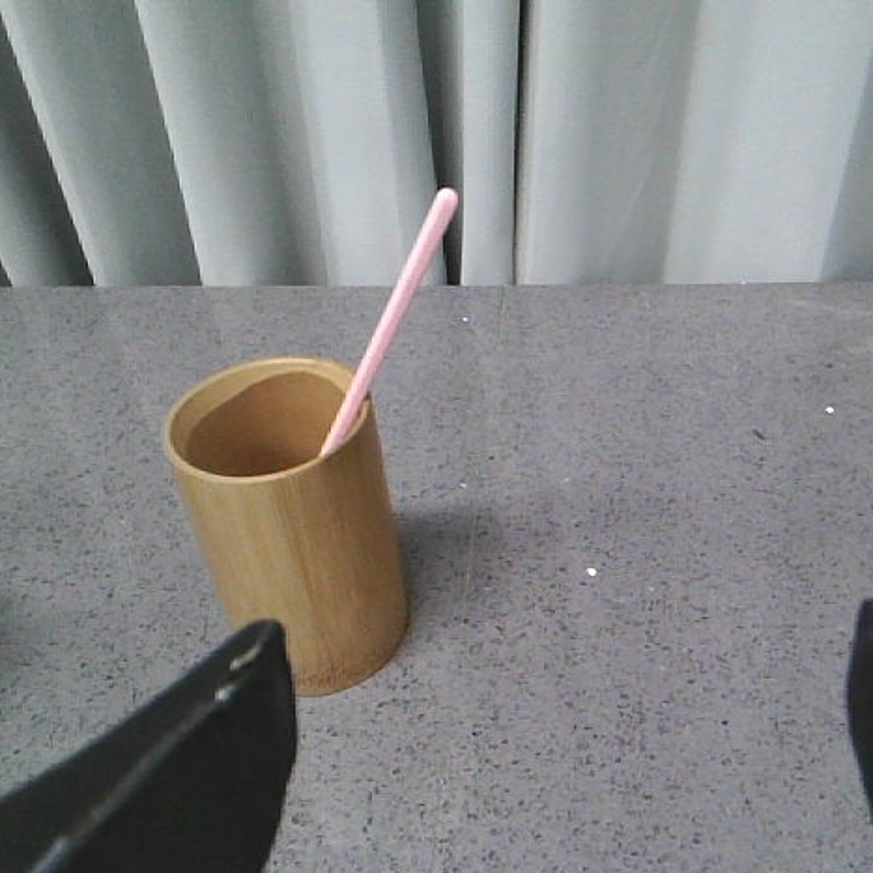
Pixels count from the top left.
Question: Quick question, how long is the bamboo cup?
Answer: 5.9 inches

Question: What gripper opening do I need for the bamboo cup?
Answer: 3.0 inches

